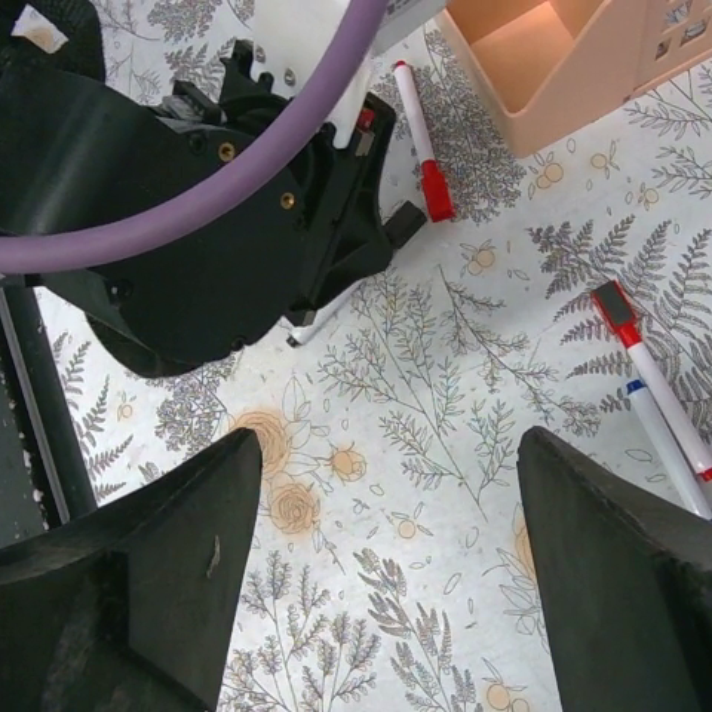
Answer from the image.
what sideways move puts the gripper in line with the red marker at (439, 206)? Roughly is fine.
27 millimetres right.

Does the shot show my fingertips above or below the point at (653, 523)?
Above.

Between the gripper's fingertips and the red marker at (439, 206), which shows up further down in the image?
The gripper's fingertips.

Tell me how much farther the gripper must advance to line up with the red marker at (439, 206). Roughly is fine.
210 millimetres.

